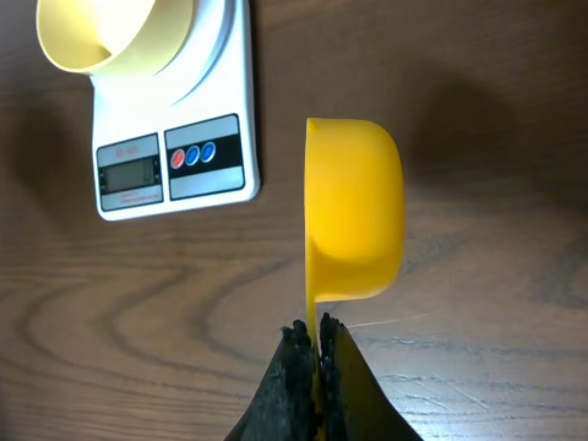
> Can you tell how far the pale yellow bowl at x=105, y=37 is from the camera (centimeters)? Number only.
30.8
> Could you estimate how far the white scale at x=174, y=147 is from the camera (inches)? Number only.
11.8
